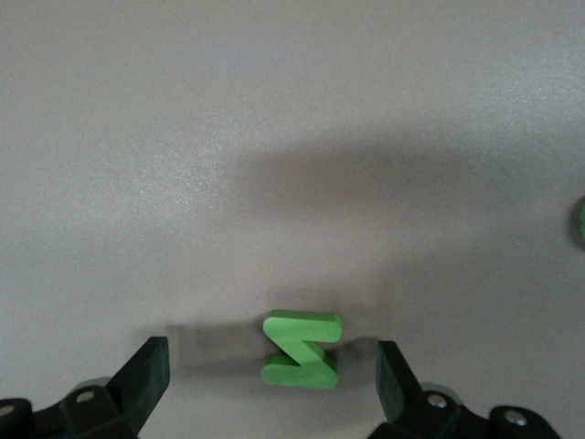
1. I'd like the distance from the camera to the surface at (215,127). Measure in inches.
5.6in
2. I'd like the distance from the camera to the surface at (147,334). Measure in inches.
6.1in
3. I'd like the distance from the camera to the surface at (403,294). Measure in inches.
5.7in
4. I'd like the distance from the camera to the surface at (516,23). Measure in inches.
5.1in
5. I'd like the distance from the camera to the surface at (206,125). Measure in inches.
5.6in
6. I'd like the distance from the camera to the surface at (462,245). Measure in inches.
5.6in
